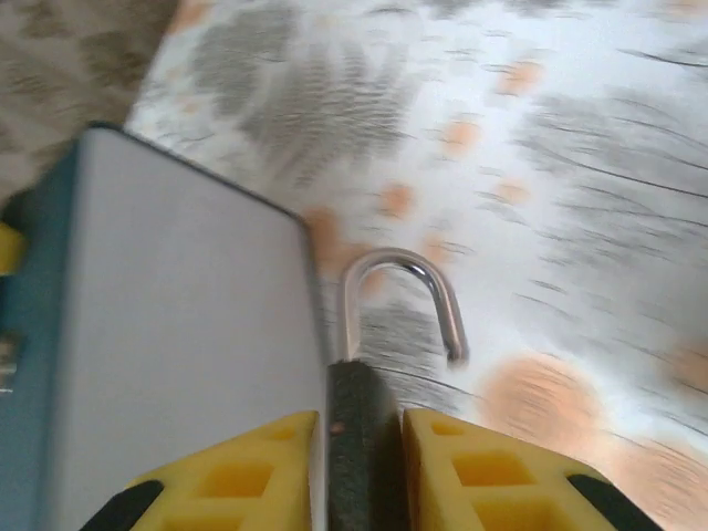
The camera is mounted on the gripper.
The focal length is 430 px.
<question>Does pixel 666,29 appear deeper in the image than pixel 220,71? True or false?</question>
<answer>False</answer>
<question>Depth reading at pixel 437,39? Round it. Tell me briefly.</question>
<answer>0.23 meters from the camera.</answer>
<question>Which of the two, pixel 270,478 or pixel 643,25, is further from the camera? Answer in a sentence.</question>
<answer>Pixel 643,25 is more distant.</answer>
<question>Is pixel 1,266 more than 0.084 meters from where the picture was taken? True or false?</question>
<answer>True</answer>
